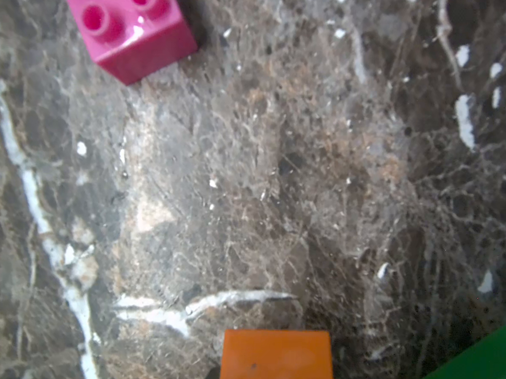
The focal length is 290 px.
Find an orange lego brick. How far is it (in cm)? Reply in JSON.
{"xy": [276, 365], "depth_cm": 8.0}
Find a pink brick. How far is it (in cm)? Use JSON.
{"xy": [131, 22], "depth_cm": 9.0}
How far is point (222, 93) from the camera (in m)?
0.110
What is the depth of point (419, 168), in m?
0.109
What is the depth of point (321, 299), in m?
0.114
